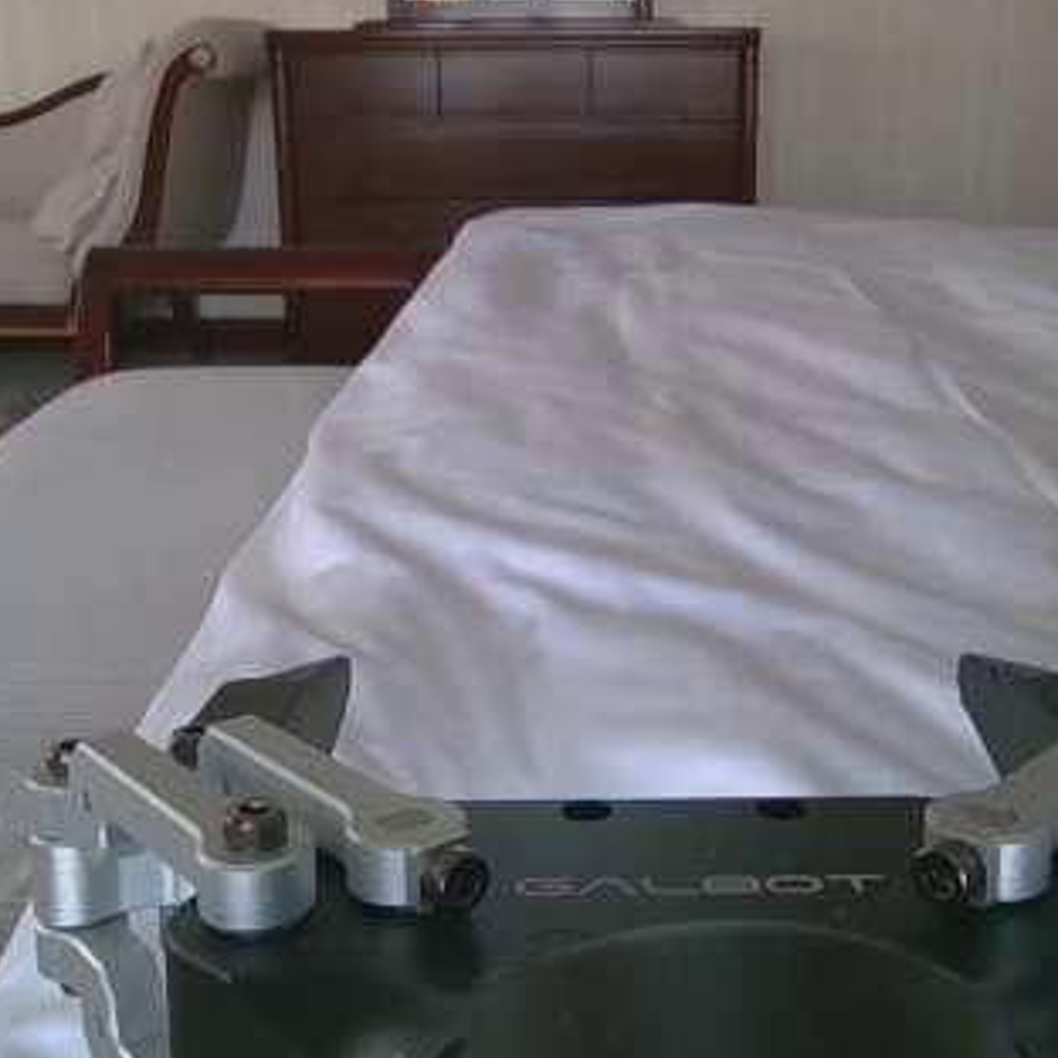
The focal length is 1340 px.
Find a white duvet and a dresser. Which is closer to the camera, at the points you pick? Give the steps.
White duvet: pixel (666, 510), depth ~ 67.8 cm
Dresser: pixel (418, 130), depth ~ 319.9 cm
Comparison: 67.8 < 319.9
Answer: white duvet
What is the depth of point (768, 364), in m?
0.98
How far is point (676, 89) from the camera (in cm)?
317.8
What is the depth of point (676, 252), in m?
1.44
